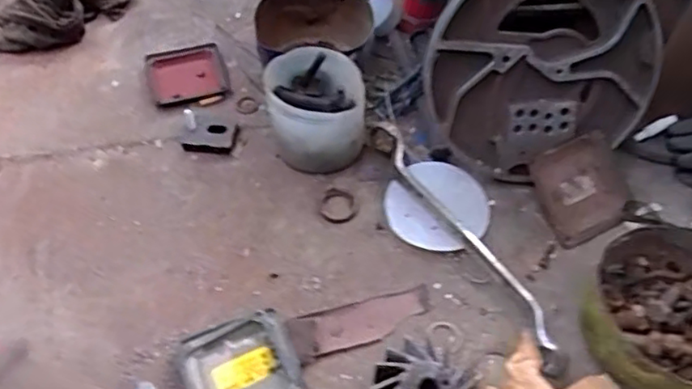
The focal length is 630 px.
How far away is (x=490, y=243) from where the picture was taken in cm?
81.9

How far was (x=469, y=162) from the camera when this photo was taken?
2.779 feet

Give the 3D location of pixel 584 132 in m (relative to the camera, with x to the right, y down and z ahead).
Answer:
(0.315, -0.082, 0.821)

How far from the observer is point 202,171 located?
86.3cm

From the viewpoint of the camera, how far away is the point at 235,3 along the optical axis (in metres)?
1.084

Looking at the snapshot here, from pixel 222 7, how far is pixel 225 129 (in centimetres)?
30.7

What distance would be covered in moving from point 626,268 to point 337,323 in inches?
13.69

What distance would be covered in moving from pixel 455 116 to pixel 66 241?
51.4cm

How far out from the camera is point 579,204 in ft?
2.719

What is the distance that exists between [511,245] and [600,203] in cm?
13.3

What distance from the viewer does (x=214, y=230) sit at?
2.646 feet

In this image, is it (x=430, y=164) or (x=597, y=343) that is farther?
(x=430, y=164)

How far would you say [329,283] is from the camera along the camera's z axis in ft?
2.516

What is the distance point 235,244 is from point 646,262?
494 mm

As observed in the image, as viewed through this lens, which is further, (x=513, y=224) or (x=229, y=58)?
(x=229, y=58)

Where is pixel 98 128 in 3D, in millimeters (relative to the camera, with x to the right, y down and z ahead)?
(-354, -95, 913)

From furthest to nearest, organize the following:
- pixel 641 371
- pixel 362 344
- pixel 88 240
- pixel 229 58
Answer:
pixel 229 58 > pixel 88 240 > pixel 362 344 > pixel 641 371

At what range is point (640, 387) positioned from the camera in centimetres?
66.5

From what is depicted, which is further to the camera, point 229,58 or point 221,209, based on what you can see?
point 229,58

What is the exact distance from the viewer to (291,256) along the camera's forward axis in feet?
2.590

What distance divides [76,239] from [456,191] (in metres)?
0.489

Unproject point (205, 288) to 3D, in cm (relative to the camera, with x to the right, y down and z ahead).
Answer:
(-16.7, 11.1, 76.3)

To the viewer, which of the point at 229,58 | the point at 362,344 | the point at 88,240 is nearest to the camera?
the point at 362,344
